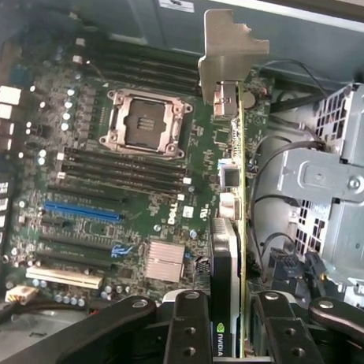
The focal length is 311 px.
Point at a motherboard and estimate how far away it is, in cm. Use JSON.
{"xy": [103, 184], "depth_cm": 34.4}
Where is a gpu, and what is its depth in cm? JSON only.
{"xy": [227, 246], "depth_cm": 13.7}
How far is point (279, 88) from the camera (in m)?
0.389
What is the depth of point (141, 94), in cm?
37.0
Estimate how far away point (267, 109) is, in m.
0.377
